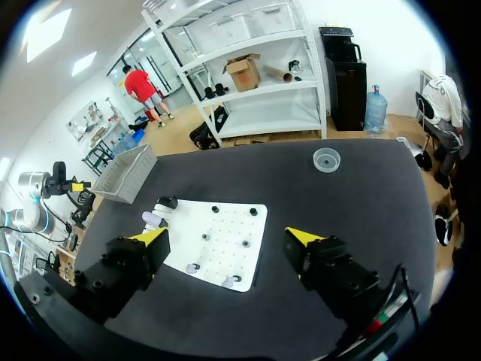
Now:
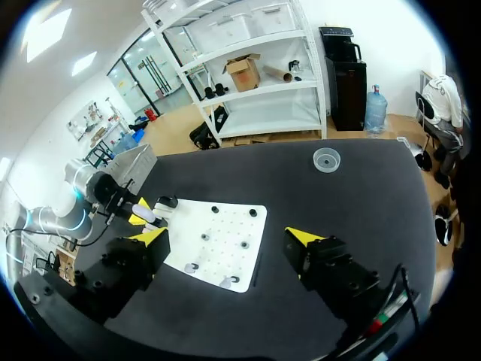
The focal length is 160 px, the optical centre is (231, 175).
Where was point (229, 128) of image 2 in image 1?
[229, 129]
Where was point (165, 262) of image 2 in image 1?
[165, 262]
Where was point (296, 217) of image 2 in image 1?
[296, 217]
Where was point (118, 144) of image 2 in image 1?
[118, 144]
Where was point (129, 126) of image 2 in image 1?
[129, 126]
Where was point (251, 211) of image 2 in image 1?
[251, 210]
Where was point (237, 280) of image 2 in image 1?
[239, 279]
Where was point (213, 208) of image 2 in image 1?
[214, 208]
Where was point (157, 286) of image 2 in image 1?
[157, 287]
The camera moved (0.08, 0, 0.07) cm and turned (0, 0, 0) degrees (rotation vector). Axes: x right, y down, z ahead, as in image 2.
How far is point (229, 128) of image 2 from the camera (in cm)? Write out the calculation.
Same point in image 1: (229, 129)
Lens distortion: small
With the camera's turn undone = (229, 129) rotated by (0, 0, 0) degrees = (229, 129)
Parallax in y = 129 − 128 = 1 px, too small to triangulate
Depth ≈ 172.7 cm
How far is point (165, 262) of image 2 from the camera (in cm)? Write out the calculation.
Same point in image 1: (165, 262)
Lens distortion: too large to triangulate
Depth ≈ 27.6 cm
